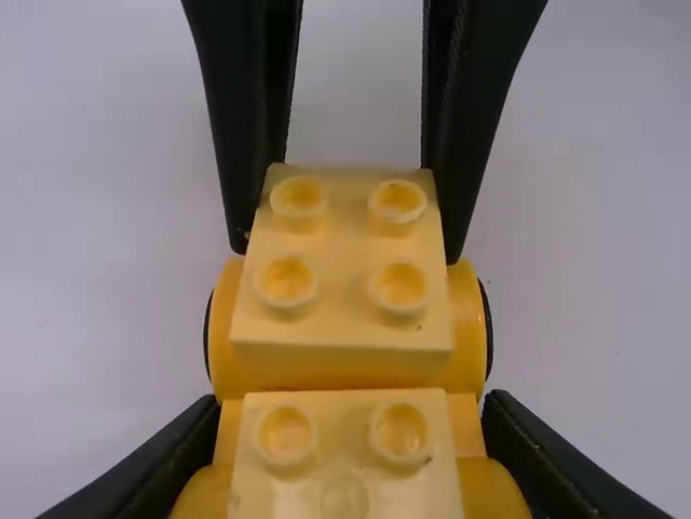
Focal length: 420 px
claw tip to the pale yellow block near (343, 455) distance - 4 cm
